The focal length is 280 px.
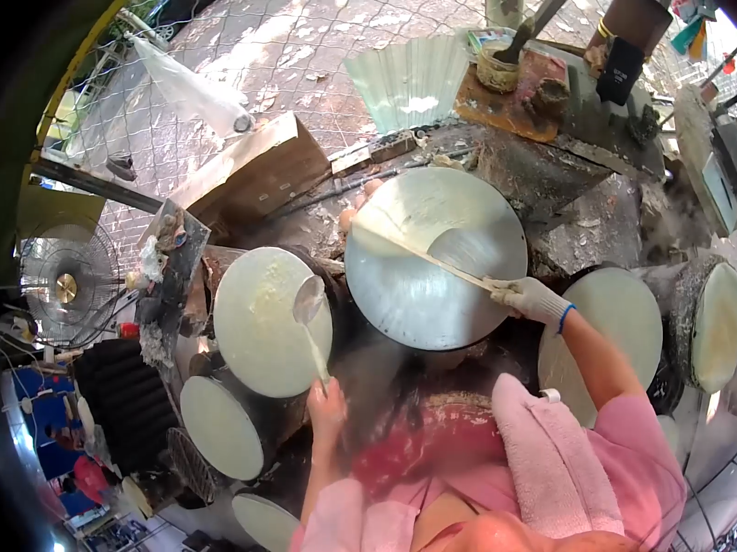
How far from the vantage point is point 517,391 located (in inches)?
11.87

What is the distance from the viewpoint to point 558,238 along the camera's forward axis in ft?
3.90

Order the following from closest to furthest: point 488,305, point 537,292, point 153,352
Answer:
point 537,292
point 488,305
point 153,352

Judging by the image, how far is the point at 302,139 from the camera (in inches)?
53.06

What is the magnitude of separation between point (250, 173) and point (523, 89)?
1.43 metres

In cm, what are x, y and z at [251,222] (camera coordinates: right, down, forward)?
(-70.9, -32.6, 159.8)

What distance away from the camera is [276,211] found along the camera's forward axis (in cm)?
157.4

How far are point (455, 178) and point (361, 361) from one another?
1.06 m

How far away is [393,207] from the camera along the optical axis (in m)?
0.61

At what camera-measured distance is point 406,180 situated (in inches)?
23.67

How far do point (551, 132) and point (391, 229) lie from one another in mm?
389

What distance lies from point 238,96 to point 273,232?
33.32 inches

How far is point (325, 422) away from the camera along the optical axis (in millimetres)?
417

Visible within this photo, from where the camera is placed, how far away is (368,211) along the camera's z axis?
615 mm

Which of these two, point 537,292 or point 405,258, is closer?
point 537,292

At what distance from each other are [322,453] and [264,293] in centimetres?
41.5

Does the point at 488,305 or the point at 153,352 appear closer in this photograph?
the point at 488,305

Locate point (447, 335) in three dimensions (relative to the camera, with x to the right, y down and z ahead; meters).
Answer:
(0.161, 0.121, 0.558)

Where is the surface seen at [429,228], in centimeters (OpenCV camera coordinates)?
(12.3, -9.7, 56.5)

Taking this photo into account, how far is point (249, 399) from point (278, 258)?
418 millimetres

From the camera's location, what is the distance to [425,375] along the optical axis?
125.9 centimetres

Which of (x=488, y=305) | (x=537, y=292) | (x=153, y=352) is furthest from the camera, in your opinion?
(x=153, y=352)
